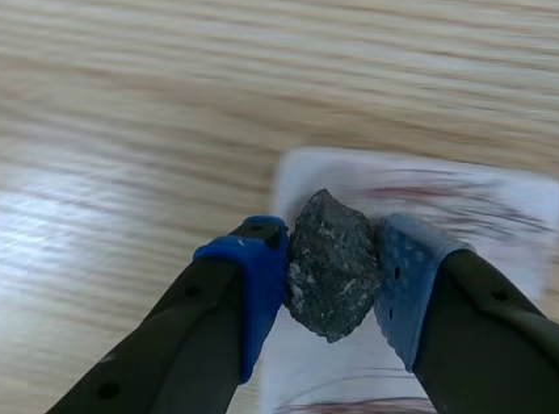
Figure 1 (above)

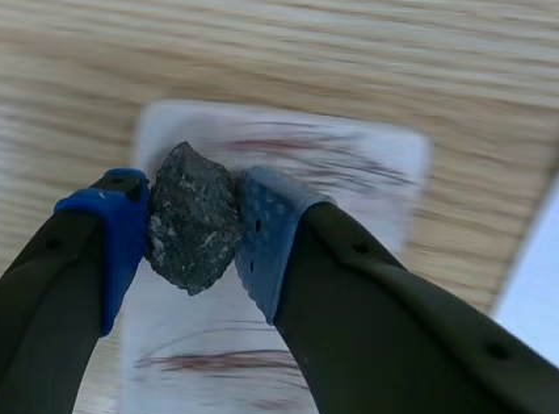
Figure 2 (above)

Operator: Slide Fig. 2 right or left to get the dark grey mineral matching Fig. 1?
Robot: Right.
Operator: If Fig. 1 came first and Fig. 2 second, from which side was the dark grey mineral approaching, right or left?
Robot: Right.
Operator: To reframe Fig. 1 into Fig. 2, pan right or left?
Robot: Right.
